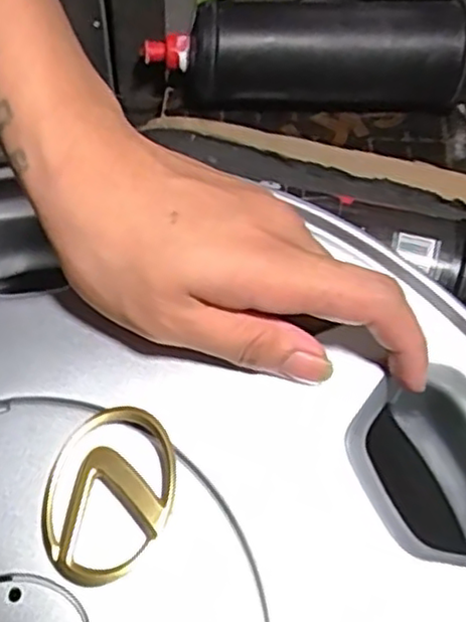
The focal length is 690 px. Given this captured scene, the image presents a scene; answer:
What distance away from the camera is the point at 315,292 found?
0.251 m

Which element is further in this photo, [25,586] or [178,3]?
[178,3]

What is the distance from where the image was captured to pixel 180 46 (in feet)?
1.912

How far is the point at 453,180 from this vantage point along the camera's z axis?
0.579 metres

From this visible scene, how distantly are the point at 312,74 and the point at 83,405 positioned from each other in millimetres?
422

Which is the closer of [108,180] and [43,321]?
[108,180]

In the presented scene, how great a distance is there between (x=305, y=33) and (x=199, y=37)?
0.280 ft

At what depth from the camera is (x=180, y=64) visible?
1.935 feet

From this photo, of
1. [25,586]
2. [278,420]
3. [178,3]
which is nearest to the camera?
[25,586]

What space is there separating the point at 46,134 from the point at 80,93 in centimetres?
2.4

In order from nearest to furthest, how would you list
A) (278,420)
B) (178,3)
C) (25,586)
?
(25,586), (278,420), (178,3)

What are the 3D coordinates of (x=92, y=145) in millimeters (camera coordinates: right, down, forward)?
(-52, -61, 247)

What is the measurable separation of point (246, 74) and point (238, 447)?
396 mm

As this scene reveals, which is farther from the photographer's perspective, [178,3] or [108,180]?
[178,3]

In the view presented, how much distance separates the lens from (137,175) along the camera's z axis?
25.0cm

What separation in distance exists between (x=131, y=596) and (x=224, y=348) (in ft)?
0.328

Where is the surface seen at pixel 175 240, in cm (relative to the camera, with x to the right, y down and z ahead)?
(-2.1, -2.5, 24.2)

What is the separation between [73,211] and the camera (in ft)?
0.803

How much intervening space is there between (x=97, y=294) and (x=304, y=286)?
7.6 centimetres

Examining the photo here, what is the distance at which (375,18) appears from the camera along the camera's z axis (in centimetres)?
57.4

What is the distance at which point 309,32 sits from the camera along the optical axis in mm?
572

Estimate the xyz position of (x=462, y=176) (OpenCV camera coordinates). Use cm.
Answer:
(18.1, -10.8, 58.6)

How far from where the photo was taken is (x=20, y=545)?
235mm
